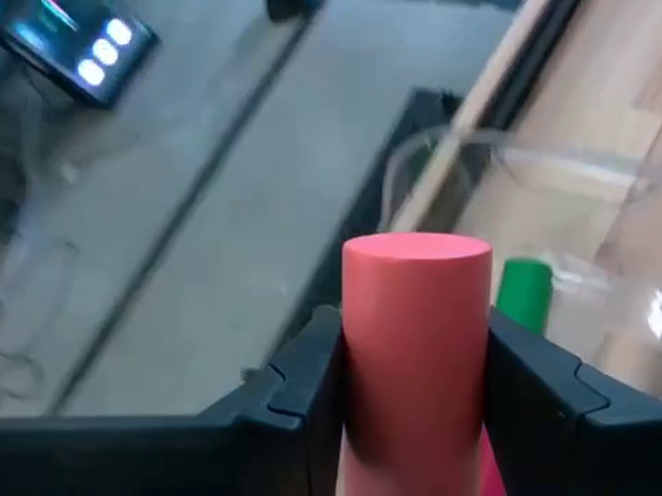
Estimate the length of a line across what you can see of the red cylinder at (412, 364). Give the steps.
Actual size ≈ 2.6 cm
Opposite edges: (348, 364), (483, 364)
Size in pixels = 483 - 348 = 135 px
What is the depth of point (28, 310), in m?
1.89
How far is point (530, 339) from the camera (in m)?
0.08
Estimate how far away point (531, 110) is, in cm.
34.1
